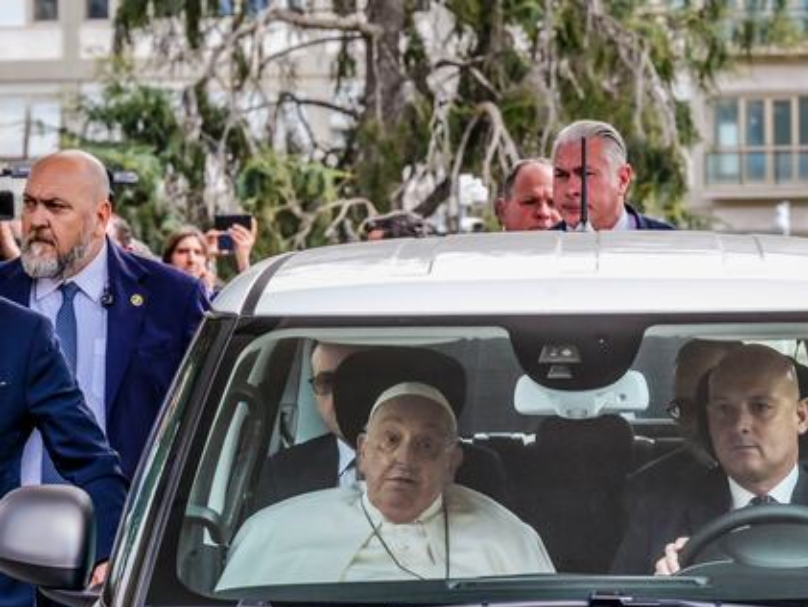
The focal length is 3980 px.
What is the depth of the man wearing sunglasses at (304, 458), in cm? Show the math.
Edges: (329, 342), (258, 509)
Actual span: about 31.7 cm
Span in the image = sqrt((329 - 258)^2 + (509 - 342)^2) = 181 px
Distance from the camera = focal length * actual span / span in the image = 3980 * 31.7 / 181 = 697.0 cm
